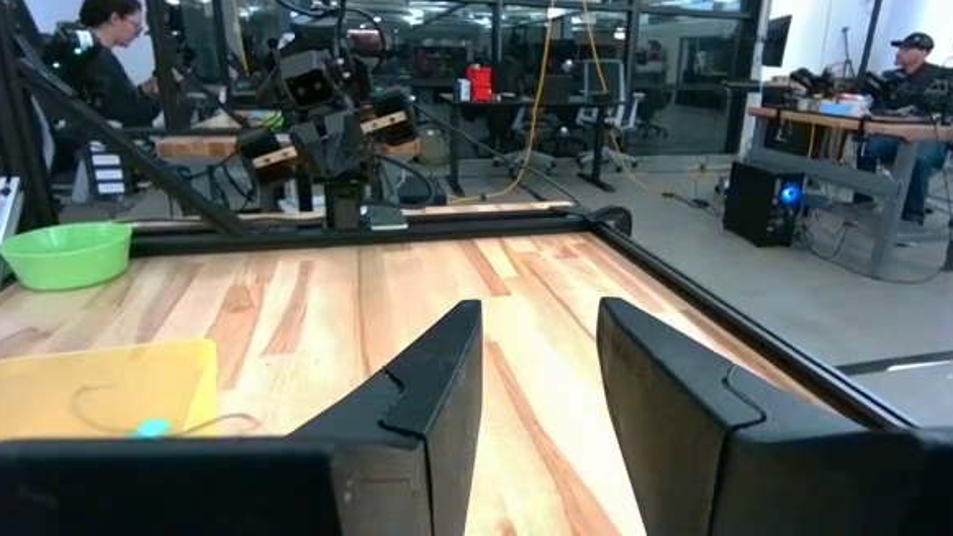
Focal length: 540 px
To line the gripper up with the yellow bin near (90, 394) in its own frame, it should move 27cm left and 15cm down.
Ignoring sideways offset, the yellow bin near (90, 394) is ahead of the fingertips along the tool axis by 18cm.
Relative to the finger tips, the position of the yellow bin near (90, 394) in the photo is lower.
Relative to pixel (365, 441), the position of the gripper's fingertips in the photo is higher.
